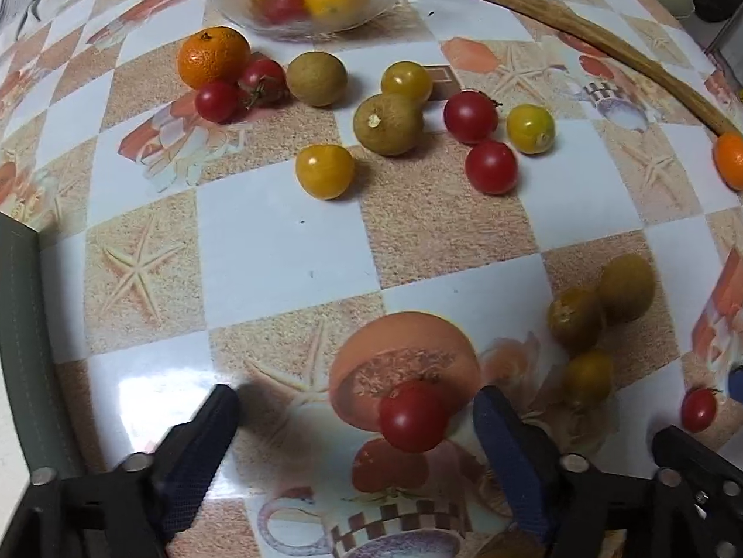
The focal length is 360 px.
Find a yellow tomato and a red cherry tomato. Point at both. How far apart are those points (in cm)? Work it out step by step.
Yellow tomato: pixel (323, 165), depth ≈ 12.1 cm
Red cherry tomato: pixel (470, 115), depth ≈ 12.5 cm
Difference across the image ≈ 6.2 cm
Depth difference = 12.5 − 12.1 = 0.4 cm
Straight-line distance = √(difference across the image² + depth difference²) = √(6.2² + 0.4²) = 6.2 cm
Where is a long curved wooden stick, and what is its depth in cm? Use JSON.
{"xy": [551, 12], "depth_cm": 15.6}
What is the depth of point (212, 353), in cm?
12.5
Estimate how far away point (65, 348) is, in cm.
12.8
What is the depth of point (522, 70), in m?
0.152
